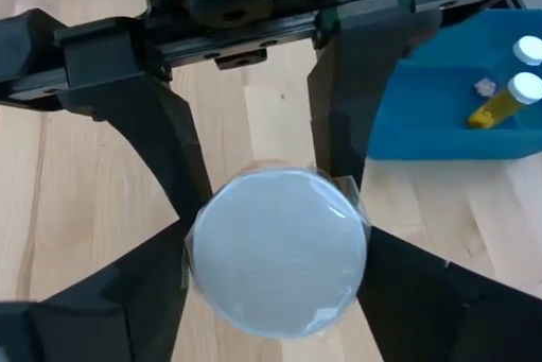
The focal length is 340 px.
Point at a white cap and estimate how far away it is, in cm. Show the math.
Position in the image: (527, 89)
Opposite edges: (516, 76), (539, 99)
Span in the image = √((539 − 516)² + (99 − 76)²) = 33 px
Real span ≈ 2.5 cm
Distance from the camera = focal length × real span / span in the image = 340 × 2.5 / 33 = 25.8 cm
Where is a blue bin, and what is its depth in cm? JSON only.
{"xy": [431, 100], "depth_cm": 34.5}
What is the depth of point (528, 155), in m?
0.310
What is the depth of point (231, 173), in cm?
30.5
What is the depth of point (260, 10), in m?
0.095
